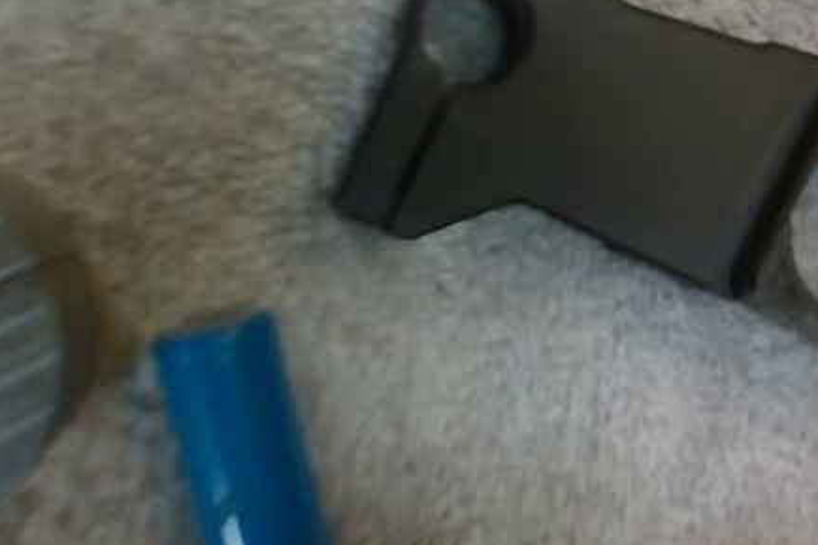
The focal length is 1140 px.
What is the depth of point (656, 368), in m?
0.179
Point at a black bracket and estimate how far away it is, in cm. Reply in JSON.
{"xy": [668, 134], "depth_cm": 15.9}
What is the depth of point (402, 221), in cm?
15.9
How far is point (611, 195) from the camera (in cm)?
16.0
